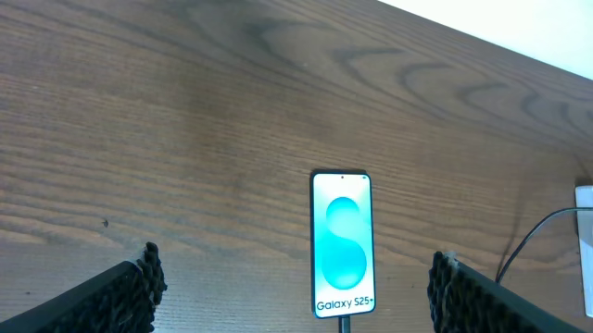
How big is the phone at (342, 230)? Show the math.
Real size ≈ 15.8 cm
Edge pixels: (341, 170), (344, 314)
Apparent size = √((344 − 341)² + (314 − 170)²) = 144 px
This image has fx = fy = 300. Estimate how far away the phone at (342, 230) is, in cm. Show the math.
Depth = focal length × real size ÷ apparent size = 300 × 15.8 ÷ 144 = 32.9 cm
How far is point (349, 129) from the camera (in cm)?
36.9
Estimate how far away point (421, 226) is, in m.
0.38
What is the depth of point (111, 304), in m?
0.07
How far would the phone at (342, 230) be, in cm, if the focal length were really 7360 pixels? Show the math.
Depth = focal length × real size ÷ apparent size = 7360 × 15.8 ÷ 144 = 807.6 cm
